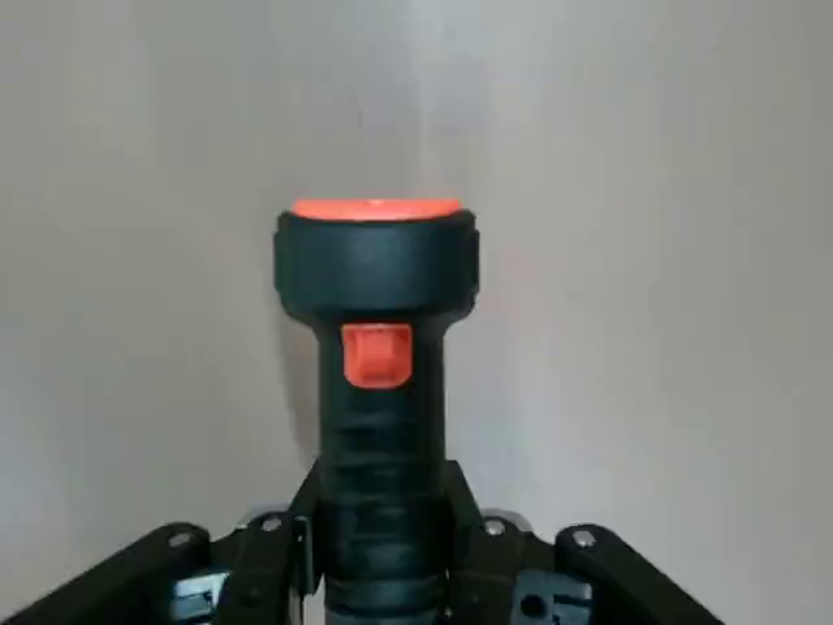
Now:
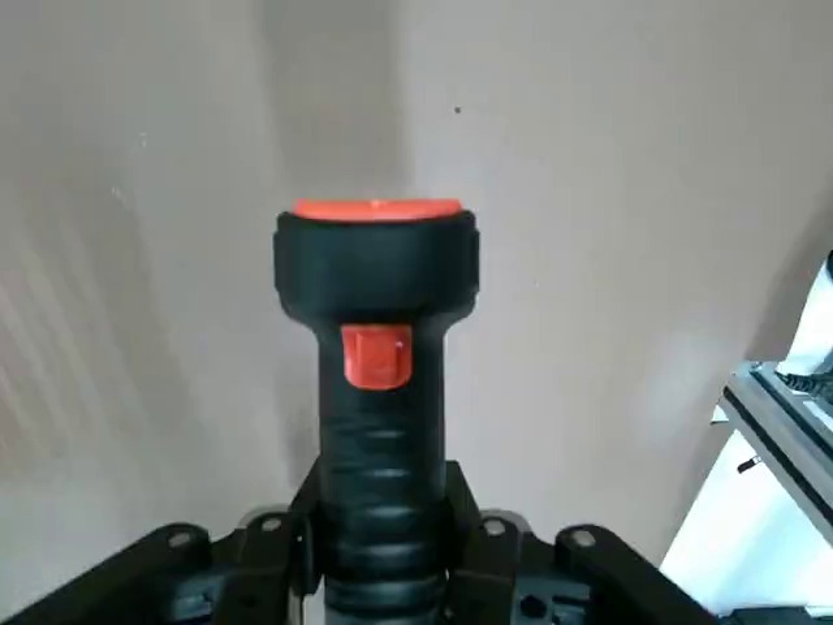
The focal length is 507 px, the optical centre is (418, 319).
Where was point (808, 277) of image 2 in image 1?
out of view
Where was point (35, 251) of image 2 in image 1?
out of view
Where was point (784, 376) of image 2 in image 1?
out of view
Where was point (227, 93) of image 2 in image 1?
hidden
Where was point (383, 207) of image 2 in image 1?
moved
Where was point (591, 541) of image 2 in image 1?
on the gripper
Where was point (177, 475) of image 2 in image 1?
out of view
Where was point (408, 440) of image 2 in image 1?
moved
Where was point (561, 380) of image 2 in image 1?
out of view
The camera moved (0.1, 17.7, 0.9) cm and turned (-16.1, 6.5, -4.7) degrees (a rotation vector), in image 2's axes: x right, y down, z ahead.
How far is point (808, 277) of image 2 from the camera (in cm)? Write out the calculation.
Match in image 1: out of view, so can't triangulate
Depth ≈ 38.2 cm
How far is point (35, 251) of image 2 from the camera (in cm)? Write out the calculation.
Match in image 1: out of view, so can't triangulate
Depth ≈ 33.6 cm
